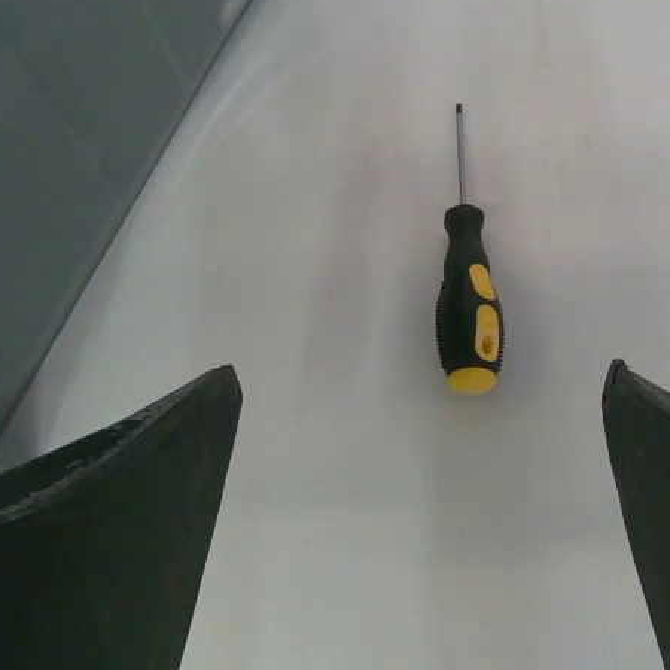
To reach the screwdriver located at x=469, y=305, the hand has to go right.
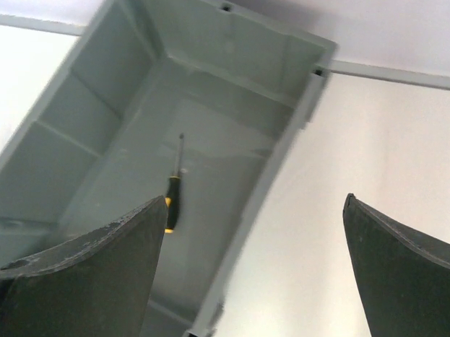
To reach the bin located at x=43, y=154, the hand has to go left.
